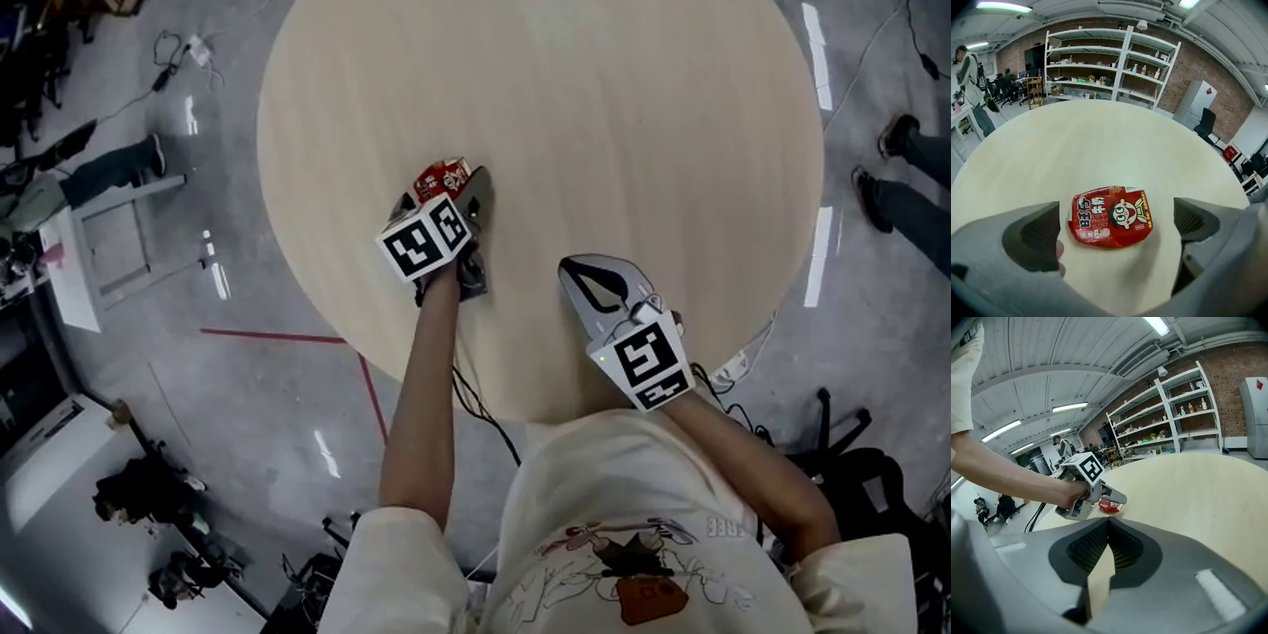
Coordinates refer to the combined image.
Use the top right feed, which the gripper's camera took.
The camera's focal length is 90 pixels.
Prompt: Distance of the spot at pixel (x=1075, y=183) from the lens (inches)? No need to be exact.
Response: 5 in

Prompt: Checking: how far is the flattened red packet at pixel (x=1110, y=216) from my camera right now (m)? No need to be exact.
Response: 0.10 m

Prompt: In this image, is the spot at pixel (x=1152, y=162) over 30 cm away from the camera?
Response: nope

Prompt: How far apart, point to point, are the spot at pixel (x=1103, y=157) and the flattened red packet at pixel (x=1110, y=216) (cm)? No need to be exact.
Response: 11 cm

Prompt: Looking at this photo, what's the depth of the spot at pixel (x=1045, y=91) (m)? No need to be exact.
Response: 2.48 m

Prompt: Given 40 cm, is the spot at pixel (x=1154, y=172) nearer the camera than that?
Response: yep

